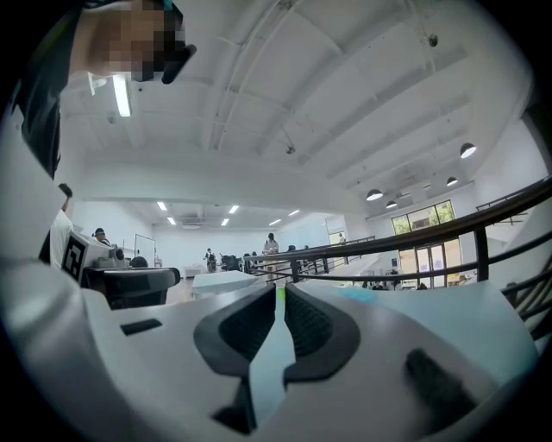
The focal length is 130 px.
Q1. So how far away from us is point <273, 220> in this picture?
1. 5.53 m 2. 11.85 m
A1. 1.

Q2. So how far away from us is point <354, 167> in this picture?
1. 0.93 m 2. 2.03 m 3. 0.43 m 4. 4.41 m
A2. 4.

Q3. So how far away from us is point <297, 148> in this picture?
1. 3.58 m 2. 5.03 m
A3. 1.

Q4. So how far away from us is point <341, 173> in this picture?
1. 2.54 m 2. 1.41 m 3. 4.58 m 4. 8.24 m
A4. 3.

